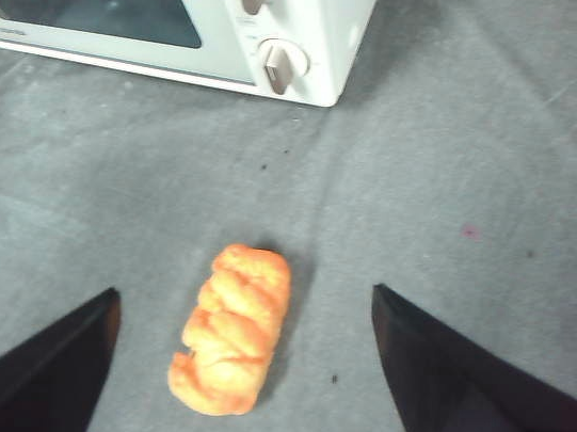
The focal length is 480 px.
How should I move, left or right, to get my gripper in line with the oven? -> Left, that's it.
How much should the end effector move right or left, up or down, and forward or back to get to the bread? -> The bread is 1 cm left, 12 cm down and 14 cm forward.
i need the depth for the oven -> The oven sits about 31 cm away.
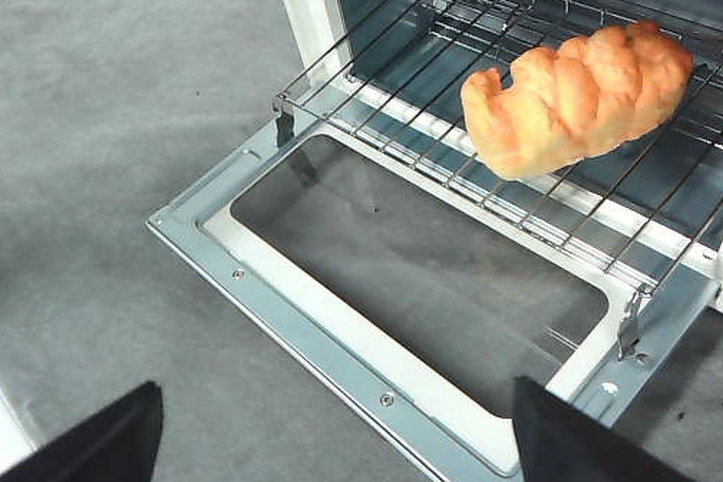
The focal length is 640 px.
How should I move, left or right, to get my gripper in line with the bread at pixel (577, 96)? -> Right, that's it.
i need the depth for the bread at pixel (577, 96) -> The bread at pixel (577, 96) sits about 30 cm away.
